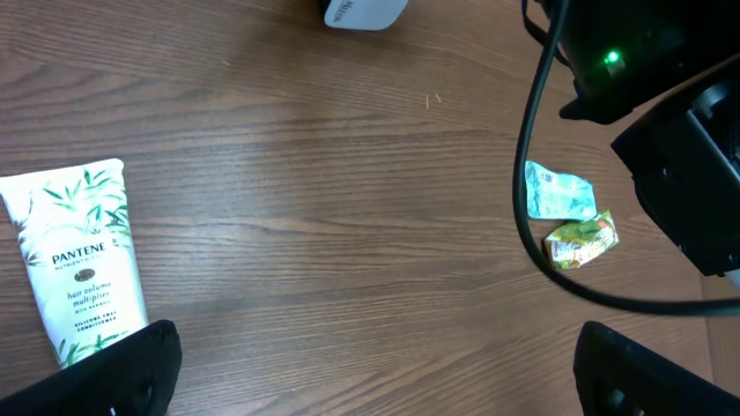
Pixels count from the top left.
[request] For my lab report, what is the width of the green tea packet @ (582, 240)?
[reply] Roughly 56mm.
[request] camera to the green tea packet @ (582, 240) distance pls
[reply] Roughly 532mm.
